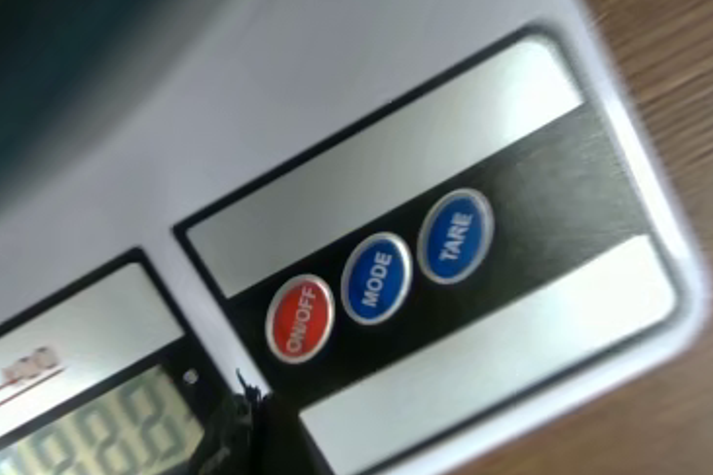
Edge to edge, the red button located at 299,312 spans 0.011 meters.
The real width of the round blue button located at 376,269 is roughly 0.011 meters.
In this image, the depth of the red button located at 299,312 is roughly 0.106 meters.
The segment joining the red button located at 299,312 and the round blue button located at 376,269 has a length of 0.015 meters.
